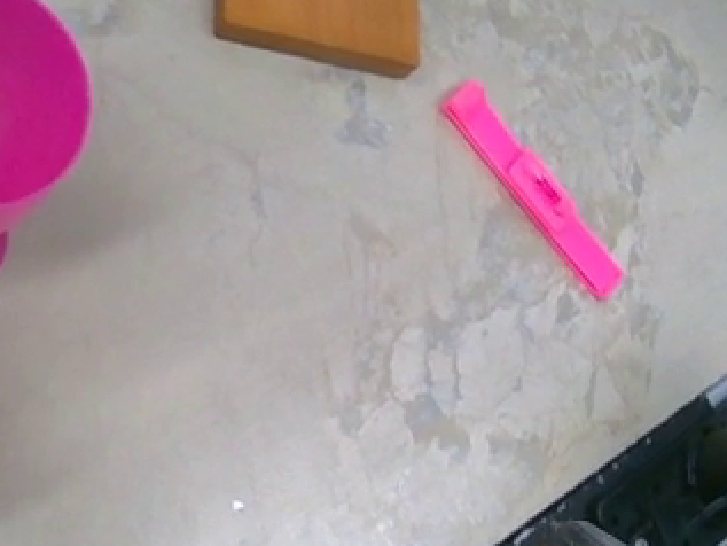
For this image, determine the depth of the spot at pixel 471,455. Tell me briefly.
I'd say 22.3 inches.
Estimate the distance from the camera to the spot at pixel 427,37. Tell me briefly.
Maybe 24.5 inches.
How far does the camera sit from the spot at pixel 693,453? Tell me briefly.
The depth is 24.7 inches.
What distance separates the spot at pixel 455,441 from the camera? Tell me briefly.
Estimated at 22.2 inches.
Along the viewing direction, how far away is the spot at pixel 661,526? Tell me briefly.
I'd estimate 23.8 inches.
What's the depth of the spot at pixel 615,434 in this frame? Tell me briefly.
Somewhere near 24.4 inches.
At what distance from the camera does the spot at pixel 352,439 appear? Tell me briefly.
About 21.0 inches.
